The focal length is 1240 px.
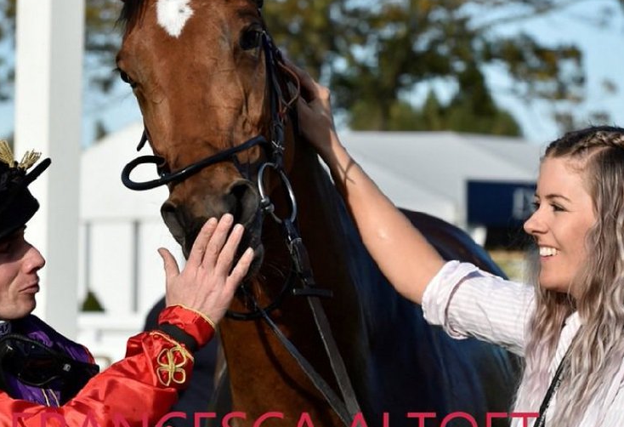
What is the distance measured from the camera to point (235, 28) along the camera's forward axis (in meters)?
2.56

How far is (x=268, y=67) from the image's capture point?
8.64ft

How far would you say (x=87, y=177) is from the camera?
17.7m

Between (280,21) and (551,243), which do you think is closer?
(551,243)

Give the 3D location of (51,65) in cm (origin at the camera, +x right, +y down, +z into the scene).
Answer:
(-97, -55, 459)

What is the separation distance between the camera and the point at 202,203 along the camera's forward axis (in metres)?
2.31

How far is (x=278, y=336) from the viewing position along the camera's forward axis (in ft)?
8.64

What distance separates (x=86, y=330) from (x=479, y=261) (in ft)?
18.8

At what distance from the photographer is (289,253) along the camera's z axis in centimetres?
264

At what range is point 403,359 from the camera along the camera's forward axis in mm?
2981

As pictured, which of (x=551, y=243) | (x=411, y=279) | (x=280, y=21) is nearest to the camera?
(x=551, y=243)

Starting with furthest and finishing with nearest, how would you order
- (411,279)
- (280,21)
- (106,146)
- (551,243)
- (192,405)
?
(280,21) > (106,146) > (192,405) > (411,279) > (551,243)

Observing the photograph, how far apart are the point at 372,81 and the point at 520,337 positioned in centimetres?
1930

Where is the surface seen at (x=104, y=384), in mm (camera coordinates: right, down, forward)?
(-338, 280, 2022)

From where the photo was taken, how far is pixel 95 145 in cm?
1797

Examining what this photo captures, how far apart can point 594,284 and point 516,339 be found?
0.45m

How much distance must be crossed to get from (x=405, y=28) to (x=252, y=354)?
62.6 ft

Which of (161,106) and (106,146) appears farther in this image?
(106,146)

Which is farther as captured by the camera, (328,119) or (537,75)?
(537,75)

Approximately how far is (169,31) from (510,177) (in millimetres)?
15529

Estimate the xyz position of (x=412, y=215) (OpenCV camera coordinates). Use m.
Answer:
(0.36, 0.01, 4.48)

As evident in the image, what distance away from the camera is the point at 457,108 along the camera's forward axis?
24015 mm

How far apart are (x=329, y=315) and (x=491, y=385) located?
1.23 metres
